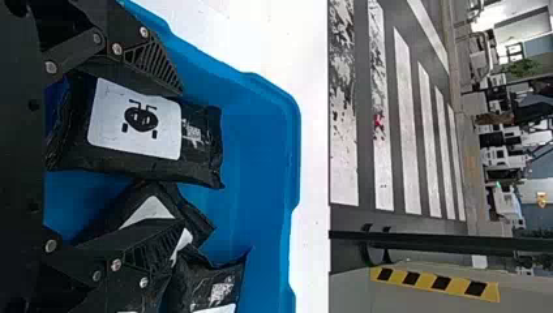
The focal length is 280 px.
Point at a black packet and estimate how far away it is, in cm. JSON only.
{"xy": [127, 133], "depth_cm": 19.9}
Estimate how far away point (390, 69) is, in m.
3.217
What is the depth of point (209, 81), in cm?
26.1
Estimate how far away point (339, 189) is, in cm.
201.5
